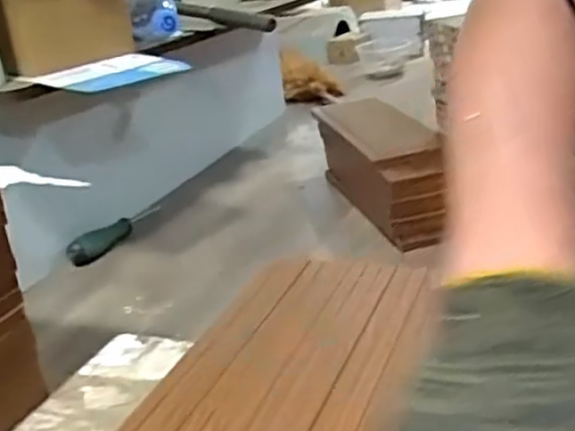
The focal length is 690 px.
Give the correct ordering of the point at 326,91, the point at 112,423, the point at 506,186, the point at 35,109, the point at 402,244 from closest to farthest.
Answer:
1. the point at 506,186
2. the point at 112,423
3. the point at 35,109
4. the point at 402,244
5. the point at 326,91

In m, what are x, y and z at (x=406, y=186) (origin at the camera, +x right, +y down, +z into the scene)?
(0.138, -0.034, 0.806)

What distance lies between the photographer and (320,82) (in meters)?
1.527

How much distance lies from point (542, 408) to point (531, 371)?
0.016 m

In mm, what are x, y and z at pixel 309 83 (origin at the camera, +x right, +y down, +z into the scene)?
(49, -294, 1518)

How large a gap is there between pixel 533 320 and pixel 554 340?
0.012 meters

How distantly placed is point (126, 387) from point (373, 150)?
0.459 metres

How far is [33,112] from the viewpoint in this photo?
0.749 m

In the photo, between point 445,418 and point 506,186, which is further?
point 506,186

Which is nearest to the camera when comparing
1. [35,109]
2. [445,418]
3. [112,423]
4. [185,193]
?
[445,418]

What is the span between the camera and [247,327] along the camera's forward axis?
1.606ft

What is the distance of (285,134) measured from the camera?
130.6cm

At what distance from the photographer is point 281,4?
1190mm

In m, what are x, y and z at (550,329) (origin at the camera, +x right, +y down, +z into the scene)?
(0.099, 0.043, 0.263)

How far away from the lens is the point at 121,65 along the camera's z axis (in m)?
0.784

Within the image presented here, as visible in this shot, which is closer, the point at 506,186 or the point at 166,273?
the point at 506,186

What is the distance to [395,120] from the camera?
93.9 cm

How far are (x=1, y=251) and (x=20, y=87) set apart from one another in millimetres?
308

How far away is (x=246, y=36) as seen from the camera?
1147 millimetres

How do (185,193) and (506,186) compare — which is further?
(185,193)

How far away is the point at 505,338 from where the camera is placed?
0.266m

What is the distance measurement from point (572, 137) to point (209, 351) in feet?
0.857

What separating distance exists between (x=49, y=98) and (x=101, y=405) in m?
0.364
